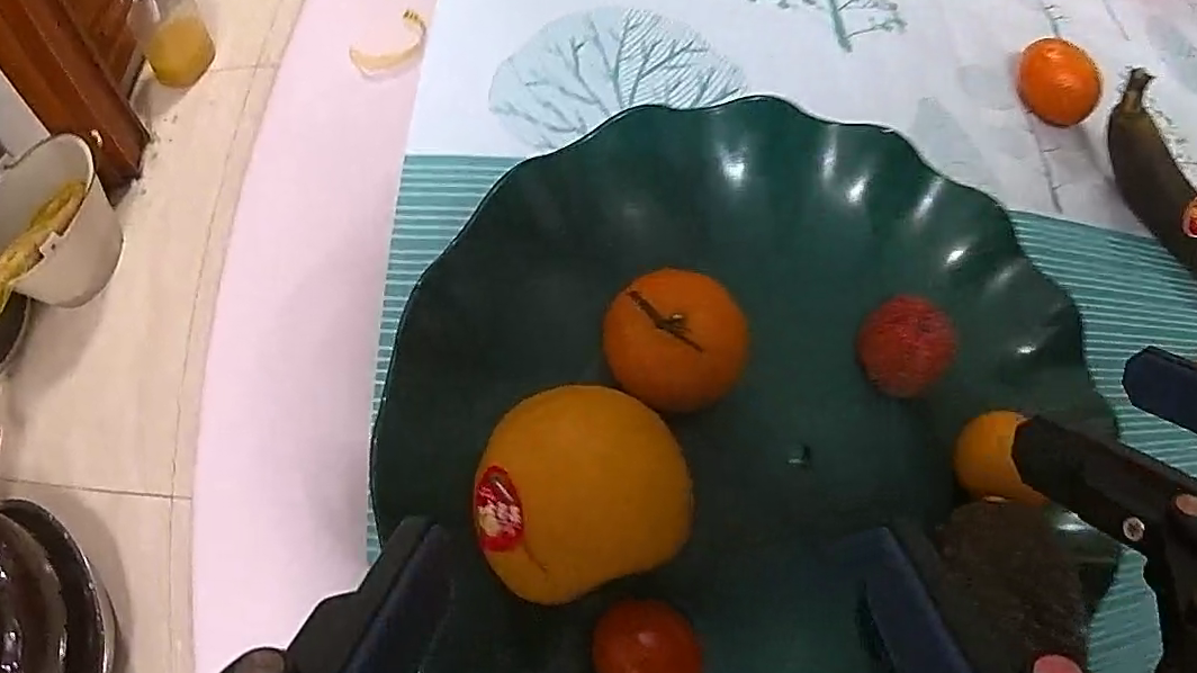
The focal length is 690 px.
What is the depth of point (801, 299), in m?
0.223
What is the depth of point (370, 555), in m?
0.181
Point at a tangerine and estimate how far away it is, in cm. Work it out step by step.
Position in the image: (676, 333)
Edges: (603, 341), (748, 341)
Apparent span = 748 - 603 = 145 px
Actual span ≈ 3.9 cm
Distance from the camera = focal length × actual span / apparent span = 690 × 3.9 / 145 = 18.6 cm
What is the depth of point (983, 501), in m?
0.183
